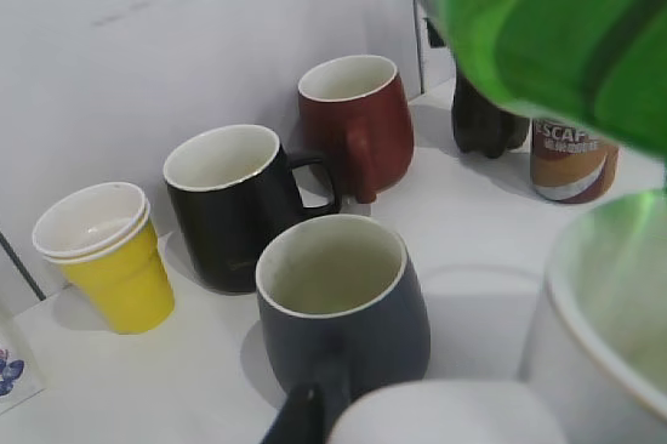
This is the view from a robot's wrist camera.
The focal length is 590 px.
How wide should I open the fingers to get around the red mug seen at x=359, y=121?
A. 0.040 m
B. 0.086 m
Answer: B
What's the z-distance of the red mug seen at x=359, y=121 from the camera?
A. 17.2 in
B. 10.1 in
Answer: A
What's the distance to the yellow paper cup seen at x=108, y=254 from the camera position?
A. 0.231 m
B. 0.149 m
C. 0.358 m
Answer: C
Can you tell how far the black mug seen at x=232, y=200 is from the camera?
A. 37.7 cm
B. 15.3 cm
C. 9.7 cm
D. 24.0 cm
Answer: A
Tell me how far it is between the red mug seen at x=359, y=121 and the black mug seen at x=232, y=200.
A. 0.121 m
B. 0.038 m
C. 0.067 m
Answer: A
